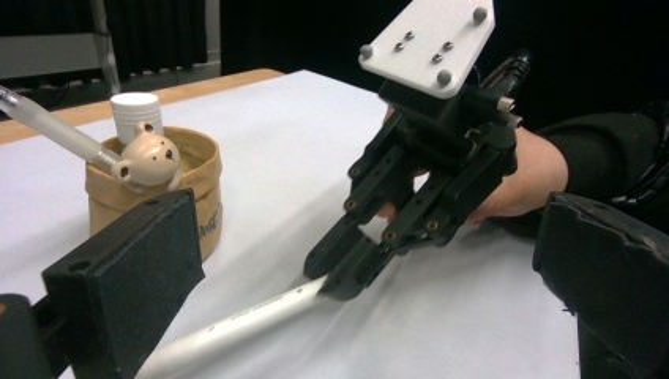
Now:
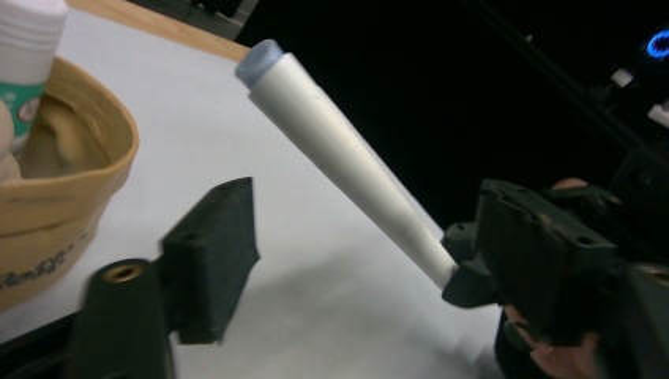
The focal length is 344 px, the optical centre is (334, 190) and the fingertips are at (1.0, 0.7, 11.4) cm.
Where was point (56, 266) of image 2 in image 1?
[215, 223]
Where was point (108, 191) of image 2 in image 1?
[217, 172]
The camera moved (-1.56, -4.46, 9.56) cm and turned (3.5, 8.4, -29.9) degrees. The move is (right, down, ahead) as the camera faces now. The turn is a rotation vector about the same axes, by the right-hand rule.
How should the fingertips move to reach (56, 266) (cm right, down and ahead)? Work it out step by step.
Match in image 1: (215, 223)
Lens distortion: small
Corrected for the turn = (215, 223) rotated by (-3.5, -8.4, 29.9) degrees = (151, 164)
Shift in y = 164 - 266 = -102 px
Pixels from centre = 164 - 190 = -26 px
Depth = (focal length * move down - pixels from centre * move ahead) / shift = (344 * (-4.46) - (-26) * 9.56) / (-102) = (-1534.24 - (-248.56)) / (-102) = -1285.68 / (-102) = 12.6 cm
Right of the camera = (x - centre x) * depth / focal length = (56 - 334) * 12.6 / 344 = -10.2 cm
Down from the camera = (y - centre y) * depth / focal length = (266 - 190) * 12.6 / 344 = 2.8 cm
From the fingertips = (right, down, depth) - fingertips = (-10.2, 2.8, 12.6) - (1.0, 0.7, 11.4) = (-11.2, 2.1, 1.2) cm
If I closed now, would that point be between the fingertips? no
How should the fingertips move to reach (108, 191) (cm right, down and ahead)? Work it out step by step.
Match in image 1: (217, 172)
Lens distortion: small
Corrected for the turn = (217, 172) rotated by (-3.5, -8.4, 29.9) degrees = (182, 120)
Shift in x = 182 - 108 = 74 px
Pixels from centre = 182 - 334 = -152 px
Depth = (focal length * move right - pixels from centre * move ahead) / shift = (344 * (-1.56) - (-152) * 9.56) / 74 = (-536.64 - (-1453.12)) / 74 = 916.48 / 74 = 12.4 cm
Right of the camera = (x - centre x) * depth / focal length = (108 - 334) * 12.4 / 344 = -8.1 cm
Down from the camera = (y - centre y) * depth / focal length = (191 - 190) * 12.4 / 344 = 0.0 cm
From the fingertips = (right, down, depth) - fingertips = (-8.1, 0.0, 12.4) - (1.0, 0.7, 11.4) = (-9.1, -0.7, 1.0) cm
If I closed now, would that point be between the fingertips? no
